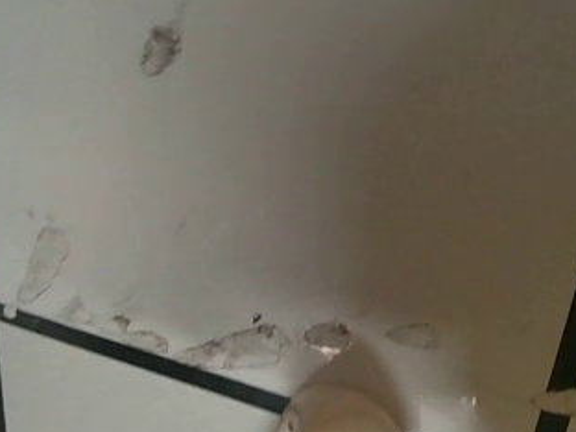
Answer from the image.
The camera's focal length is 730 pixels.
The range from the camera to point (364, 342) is 0.10 metres.
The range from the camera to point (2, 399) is 0.14 metres.
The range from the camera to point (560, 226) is 0.09 metres.
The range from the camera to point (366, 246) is 0.10 metres.
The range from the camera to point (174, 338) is 0.12 metres.
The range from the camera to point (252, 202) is 0.11 metres.
